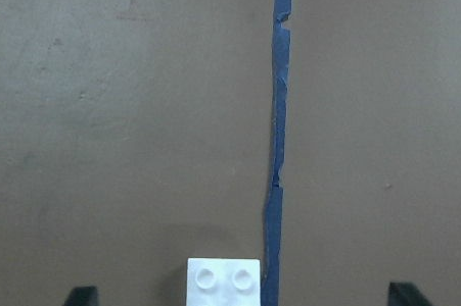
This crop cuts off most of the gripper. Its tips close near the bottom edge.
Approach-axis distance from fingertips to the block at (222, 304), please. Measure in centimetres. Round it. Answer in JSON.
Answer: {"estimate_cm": 4}
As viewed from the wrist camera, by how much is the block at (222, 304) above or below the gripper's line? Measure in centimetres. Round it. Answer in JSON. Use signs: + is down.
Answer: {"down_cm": 2}
